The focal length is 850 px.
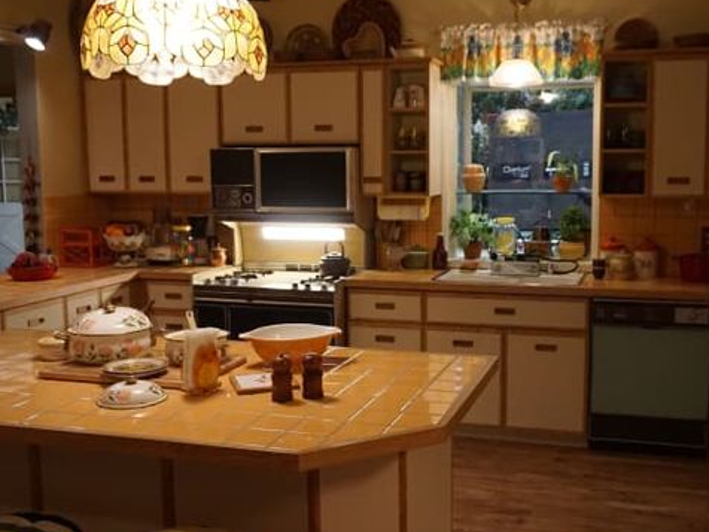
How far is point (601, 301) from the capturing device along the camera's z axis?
4309 millimetres

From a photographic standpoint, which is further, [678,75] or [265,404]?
[678,75]

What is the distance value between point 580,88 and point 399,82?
110cm

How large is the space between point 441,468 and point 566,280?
233 centimetres

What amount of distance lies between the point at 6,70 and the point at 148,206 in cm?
151

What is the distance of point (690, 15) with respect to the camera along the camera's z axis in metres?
4.64

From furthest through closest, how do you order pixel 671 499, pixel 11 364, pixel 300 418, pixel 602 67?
pixel 602 67 > pixel 671 499 > pixel 11 364 > pixel 300 418

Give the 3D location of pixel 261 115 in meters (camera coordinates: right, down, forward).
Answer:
(-0.56, -0.91, 5.18)

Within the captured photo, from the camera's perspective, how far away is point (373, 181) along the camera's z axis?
5.04 meters

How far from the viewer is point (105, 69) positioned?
244 cm

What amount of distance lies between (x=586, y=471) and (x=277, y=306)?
1.88 m

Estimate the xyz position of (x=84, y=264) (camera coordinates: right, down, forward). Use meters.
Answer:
(-1.72, -0.01, 5.57)

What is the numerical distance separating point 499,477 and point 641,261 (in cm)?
149

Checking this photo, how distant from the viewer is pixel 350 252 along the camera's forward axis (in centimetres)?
535

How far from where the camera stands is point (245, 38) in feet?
8.05

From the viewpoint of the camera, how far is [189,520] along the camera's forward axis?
237 cm

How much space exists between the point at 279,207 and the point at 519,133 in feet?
5.09

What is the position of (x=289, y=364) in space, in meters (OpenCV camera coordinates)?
(-0.17, 0.27, 2.33)

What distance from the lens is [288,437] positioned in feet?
6.60

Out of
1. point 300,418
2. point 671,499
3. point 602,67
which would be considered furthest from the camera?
point 602,67

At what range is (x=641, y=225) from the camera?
486cm

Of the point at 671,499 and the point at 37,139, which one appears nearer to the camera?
the point at 671,499
